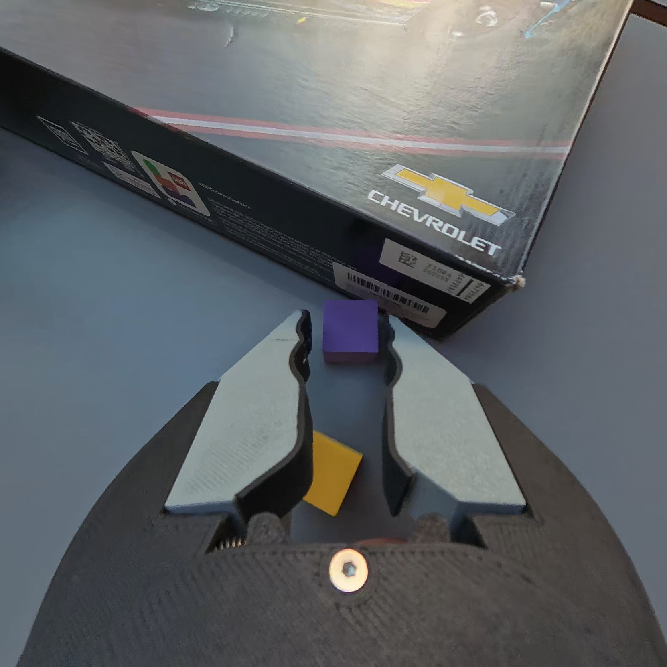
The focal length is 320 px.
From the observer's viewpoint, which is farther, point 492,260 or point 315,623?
point 492,260

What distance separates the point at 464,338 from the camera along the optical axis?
171mm

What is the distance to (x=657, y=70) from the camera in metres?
0.218

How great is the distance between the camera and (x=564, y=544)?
0.175 ft

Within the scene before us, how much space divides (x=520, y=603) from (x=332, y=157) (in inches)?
4.93

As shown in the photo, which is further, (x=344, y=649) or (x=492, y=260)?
(x=492, y=260)

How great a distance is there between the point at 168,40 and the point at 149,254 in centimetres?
9.5

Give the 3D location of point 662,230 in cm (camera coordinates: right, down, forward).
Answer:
(19.7, -6.2, 18.7)

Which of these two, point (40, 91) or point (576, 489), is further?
point (40, 91)

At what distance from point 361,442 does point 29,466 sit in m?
0.157

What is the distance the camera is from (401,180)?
0.366 ft

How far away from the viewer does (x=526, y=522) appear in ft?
0.188

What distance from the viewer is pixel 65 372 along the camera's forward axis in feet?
0.551

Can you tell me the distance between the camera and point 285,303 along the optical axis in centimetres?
17.7

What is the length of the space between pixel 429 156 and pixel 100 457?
193mm

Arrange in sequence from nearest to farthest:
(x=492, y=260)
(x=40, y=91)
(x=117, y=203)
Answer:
(x=492, y=260) < (x=40, y=91) < (x=117, y=203)

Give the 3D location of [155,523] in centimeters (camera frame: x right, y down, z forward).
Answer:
(-3.3, 3.5, 5.9)

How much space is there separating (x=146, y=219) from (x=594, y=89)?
21.5 centimetres

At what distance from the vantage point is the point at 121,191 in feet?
0.641

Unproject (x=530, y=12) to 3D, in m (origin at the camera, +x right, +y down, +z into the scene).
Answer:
(0.079, -0.128, 0.131)

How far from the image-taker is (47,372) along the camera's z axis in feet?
0.551

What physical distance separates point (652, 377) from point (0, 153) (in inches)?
15.20

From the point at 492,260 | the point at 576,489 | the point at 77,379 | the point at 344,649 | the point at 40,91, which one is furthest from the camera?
the point at 77,379
